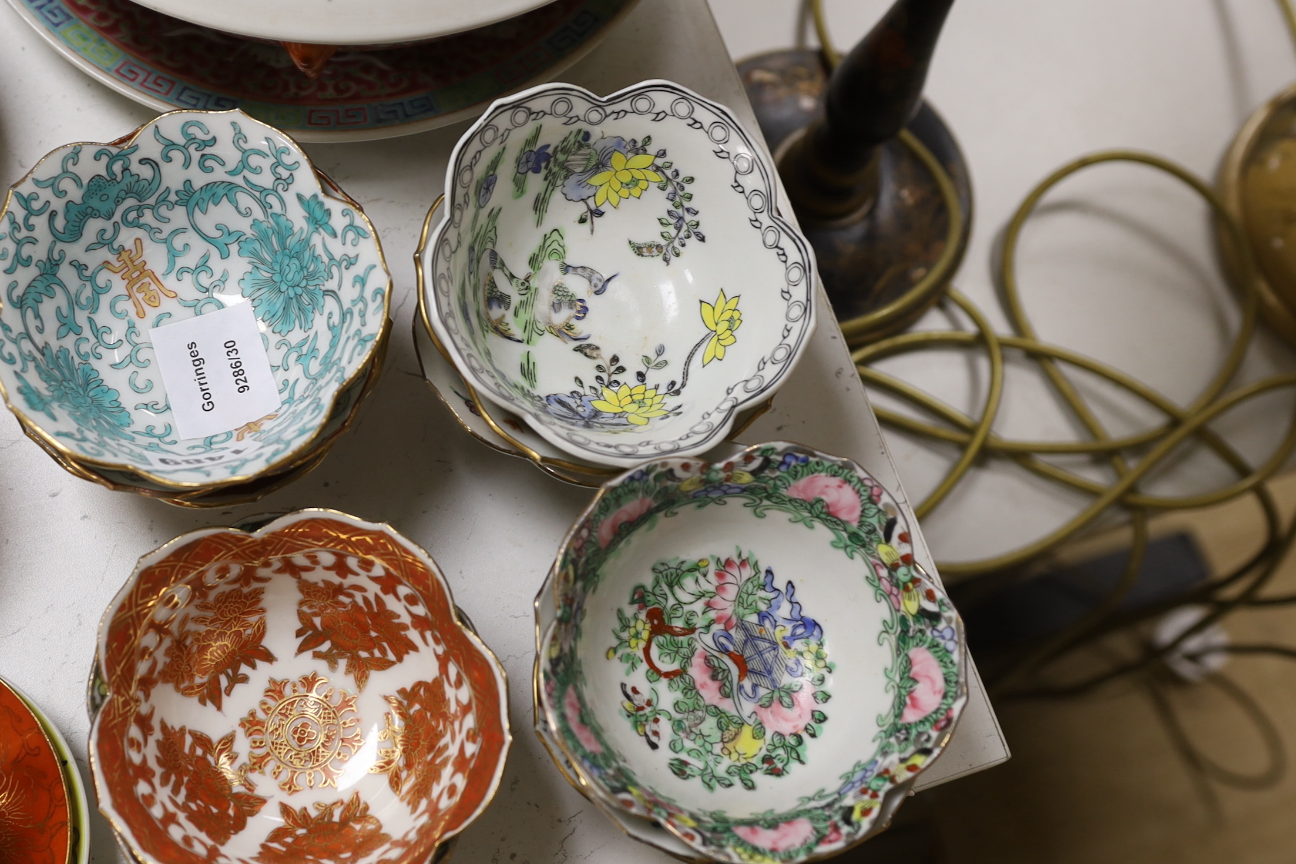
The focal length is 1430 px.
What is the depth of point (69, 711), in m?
0.406
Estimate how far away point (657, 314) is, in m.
0.424
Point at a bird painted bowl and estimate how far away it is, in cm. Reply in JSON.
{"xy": [748, 653], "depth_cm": 40.6}
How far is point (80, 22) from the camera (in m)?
0.416
